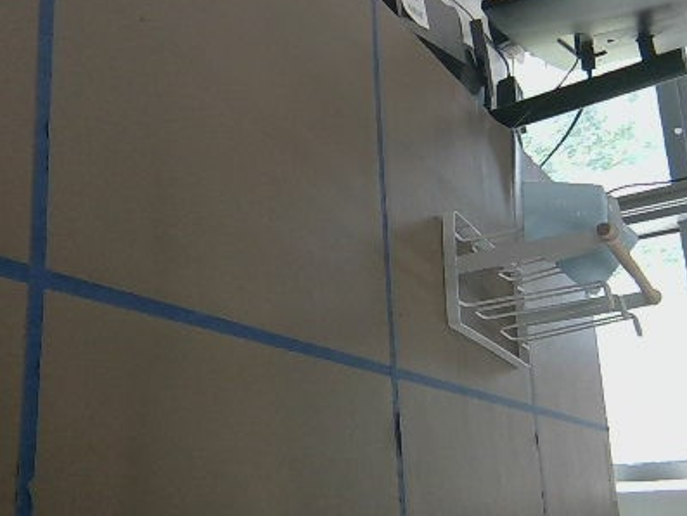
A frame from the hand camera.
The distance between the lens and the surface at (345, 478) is 0.618 m.
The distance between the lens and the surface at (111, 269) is 0.446 m.
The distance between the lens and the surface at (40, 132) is 0.421 m.
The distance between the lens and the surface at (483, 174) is 1.058 m.
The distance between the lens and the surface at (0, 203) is 0.389 m.
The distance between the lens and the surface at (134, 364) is 0.446 m.
